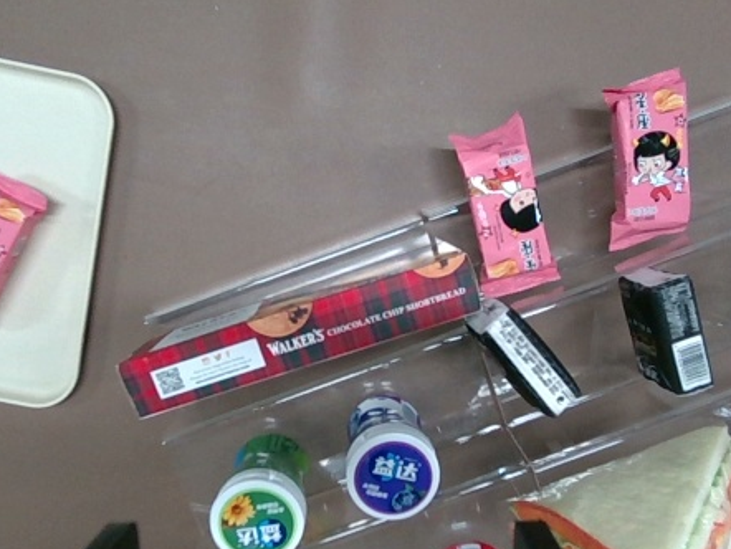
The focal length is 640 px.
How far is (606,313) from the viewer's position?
0.527m

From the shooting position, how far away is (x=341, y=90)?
1.674 ft

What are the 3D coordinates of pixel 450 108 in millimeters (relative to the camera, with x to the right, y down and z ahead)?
(68, -132, 514)

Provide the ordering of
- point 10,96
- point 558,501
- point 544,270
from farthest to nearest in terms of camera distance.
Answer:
point 10,96 > point 544,270 > point 558,501

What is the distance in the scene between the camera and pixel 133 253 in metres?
0.515

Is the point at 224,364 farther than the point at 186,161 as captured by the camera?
No

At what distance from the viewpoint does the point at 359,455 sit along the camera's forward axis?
359mm

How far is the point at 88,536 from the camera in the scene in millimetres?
534

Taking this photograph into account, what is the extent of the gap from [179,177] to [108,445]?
0.758ft

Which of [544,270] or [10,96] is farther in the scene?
[10,96]

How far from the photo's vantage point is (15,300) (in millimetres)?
513

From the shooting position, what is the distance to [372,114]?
51.2 centimetres

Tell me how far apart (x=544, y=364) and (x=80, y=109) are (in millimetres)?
396

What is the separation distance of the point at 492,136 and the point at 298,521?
0.960ft

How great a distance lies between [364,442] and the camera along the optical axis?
36.2cm

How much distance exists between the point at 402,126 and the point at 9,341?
363 mm

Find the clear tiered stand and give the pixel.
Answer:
[498, 405]

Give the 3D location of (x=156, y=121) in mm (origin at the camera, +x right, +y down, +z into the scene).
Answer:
(-164, -120, 508)
